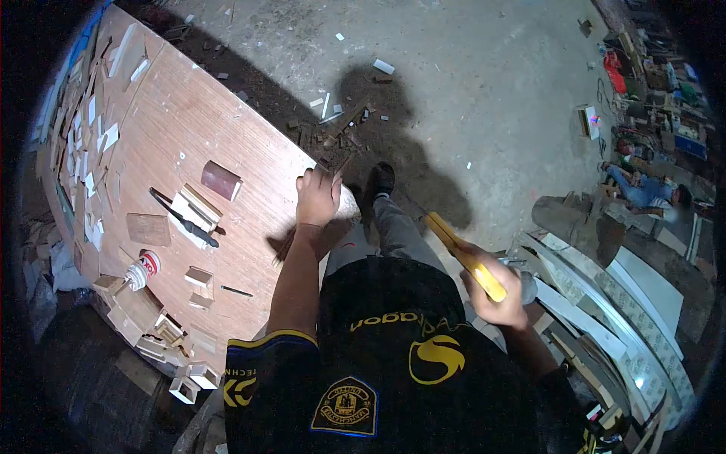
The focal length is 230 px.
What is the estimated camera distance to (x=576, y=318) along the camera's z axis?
4.352ft

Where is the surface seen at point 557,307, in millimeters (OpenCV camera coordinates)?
(1556, 622, 1465)

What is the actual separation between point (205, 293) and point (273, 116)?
3.158 ft

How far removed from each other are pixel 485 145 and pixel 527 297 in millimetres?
1263

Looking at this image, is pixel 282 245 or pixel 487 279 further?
pixel 282 245

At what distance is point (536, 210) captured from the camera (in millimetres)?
1566

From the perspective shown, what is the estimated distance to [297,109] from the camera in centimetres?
106.3

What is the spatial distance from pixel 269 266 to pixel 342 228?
223 mm

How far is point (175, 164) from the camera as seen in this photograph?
1.362ft

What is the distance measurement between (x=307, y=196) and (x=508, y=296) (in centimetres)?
41.0

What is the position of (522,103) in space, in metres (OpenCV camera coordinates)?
(1.033, -0.923, 1.197)

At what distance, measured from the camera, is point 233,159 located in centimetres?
44.8

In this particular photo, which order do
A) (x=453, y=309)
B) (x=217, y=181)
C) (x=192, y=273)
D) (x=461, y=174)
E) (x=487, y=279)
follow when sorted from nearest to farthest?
(x=487, y=279) → (x=453, y=309) → (x=217, y=181) → (x=192, y=273) → (x=461, y=174)

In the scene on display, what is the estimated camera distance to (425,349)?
0.273 metres

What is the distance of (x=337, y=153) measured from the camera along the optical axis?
3.810 ft

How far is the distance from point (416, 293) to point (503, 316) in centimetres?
20.8

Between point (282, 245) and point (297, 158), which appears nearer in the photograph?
point (297, 158)

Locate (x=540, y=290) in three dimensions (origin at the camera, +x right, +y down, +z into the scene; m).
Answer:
(1.472, 0.495, 1.650)

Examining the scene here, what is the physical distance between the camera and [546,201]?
5.049 feet

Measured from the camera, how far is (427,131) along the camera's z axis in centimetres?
122.9

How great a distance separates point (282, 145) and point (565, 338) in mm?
2318

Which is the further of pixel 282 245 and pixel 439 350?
pixel 282 245

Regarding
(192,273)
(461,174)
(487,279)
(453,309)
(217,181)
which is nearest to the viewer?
(487,279)
